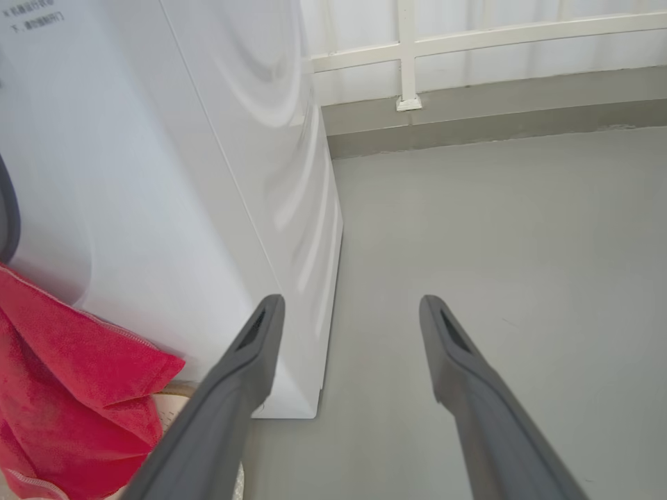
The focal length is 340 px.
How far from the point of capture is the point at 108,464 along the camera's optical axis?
0.38 m

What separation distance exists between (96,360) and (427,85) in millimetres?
1089

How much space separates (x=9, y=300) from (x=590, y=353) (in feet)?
2.13

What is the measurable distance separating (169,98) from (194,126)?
0.02 meters

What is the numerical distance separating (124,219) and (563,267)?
0.62 m

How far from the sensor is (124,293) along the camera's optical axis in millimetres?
282

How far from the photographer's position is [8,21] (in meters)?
0.15

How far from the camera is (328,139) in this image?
3.143 feet

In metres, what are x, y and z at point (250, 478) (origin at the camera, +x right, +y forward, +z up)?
(-0.102, 0.416, -0.282)

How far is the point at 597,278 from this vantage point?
52.6 cm

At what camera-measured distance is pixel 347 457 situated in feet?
1.35

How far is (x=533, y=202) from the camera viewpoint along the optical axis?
69.2 centimetres

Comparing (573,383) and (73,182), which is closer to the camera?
(73,182)

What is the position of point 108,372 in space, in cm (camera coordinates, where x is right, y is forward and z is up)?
(-20.7, 31.2, -11.3)

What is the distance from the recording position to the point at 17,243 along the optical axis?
28.5cm

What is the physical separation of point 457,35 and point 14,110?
3.160 ft

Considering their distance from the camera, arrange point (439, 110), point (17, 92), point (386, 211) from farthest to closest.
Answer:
point (439, 110)
point (386, 211)
point (17, 92)

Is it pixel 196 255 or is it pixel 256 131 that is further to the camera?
pixel 256 131

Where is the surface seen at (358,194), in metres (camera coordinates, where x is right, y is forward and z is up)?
(0.063, 0.842, 0.135)

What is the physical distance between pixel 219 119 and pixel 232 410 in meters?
0.22

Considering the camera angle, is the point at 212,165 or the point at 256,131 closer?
the point at 212,165

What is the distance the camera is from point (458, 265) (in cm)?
60.6

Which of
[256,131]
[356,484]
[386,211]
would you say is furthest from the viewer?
[386,211]
